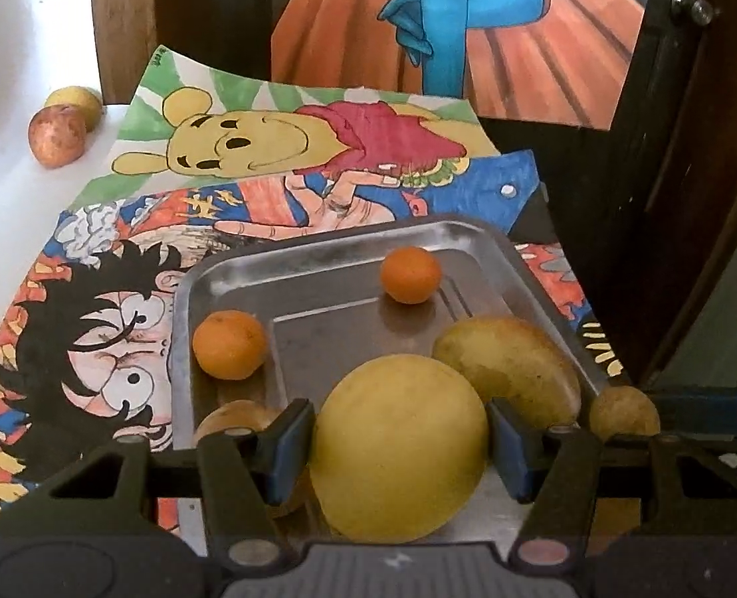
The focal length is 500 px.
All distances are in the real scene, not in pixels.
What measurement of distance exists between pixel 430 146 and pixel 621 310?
29.87 inches

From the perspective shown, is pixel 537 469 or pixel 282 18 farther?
pixel 282 18

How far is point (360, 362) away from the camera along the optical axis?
25.2cm

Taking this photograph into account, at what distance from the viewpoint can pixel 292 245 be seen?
301mm

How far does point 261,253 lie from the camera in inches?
11.72

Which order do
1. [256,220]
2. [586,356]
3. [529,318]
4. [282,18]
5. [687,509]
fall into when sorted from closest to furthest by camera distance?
[687,509] < [586,356] < [529,318] < [256,220] < [282,18]

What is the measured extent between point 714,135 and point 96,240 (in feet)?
2.878

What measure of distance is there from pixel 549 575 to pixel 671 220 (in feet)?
3.097

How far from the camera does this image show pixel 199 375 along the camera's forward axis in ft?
0.763

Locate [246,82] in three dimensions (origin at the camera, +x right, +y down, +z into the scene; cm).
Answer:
(-14.2, -24.5, 51.2)

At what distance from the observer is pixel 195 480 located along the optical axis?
3.70 inches

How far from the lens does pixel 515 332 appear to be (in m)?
0.196

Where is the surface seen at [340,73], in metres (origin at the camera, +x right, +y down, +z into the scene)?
(-0.046, -0.346, 0.701)

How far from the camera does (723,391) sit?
5.62 inches

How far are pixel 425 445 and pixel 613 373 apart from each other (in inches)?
6.76

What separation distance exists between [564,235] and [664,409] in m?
0.853

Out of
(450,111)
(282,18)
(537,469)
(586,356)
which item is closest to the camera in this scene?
(537,469)

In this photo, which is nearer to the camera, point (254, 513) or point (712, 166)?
point (254, 513)

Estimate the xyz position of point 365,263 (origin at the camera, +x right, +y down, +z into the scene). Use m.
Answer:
(-0.002, -0.022, 0.305)

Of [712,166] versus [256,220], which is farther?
[712,166]

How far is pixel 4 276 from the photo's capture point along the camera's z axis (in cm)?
28.8

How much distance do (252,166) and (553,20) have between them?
22.09 inches

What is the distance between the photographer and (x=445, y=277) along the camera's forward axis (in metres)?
0.295
